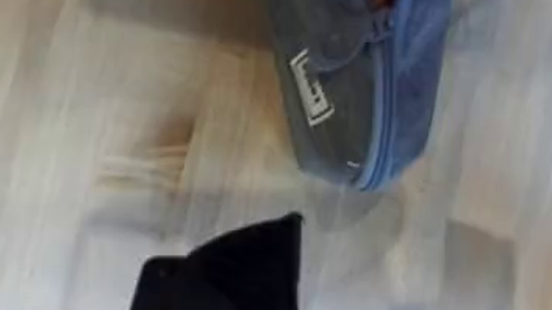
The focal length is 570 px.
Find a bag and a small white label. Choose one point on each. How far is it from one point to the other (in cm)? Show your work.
Bag: pixel (360, 47), depth ≈ 25.3 cm
Small white label: pixel (318, 107), depth ≈ 29.4 cm
Offset in the image plane ≈ 2.6 cm
Depth offset = 29.4 - 25.3 = 4.1 cm
Total distance = √(offset in the image plane² + depth offset²) = √(2.6² + 4.1²) = 4.9 cm
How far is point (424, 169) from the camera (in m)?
0.34
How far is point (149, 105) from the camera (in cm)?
33.2
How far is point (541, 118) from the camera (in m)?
0.35
